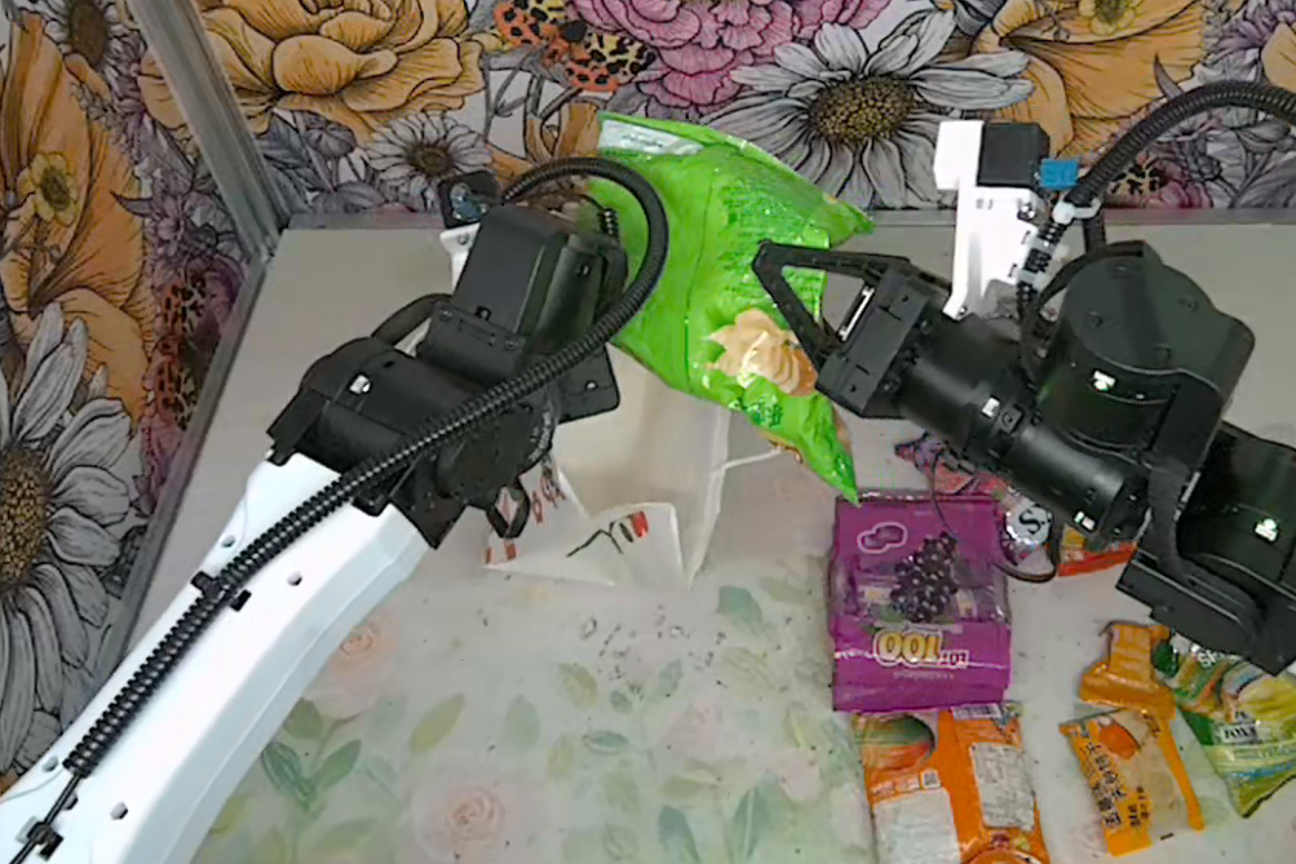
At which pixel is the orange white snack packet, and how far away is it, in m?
(954, 803), 0.812 m
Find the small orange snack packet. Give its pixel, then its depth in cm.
(1130, 758), 86.4 cm
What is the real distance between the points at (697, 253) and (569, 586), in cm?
45.3
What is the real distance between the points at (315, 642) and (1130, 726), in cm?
63.7
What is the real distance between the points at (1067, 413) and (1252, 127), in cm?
86.4
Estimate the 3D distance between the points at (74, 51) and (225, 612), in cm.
68.4
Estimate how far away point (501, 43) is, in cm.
110.0
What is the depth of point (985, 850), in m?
0.806
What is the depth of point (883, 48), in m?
1.109
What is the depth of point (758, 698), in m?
0.905
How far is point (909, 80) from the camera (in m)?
1.141
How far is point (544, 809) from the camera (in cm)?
85.3
